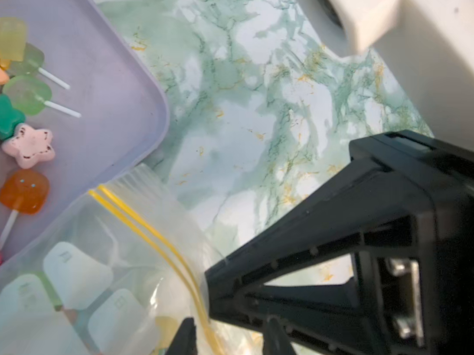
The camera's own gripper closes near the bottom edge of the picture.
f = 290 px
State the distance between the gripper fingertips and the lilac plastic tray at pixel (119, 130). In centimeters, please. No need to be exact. Approximately 15 cm.
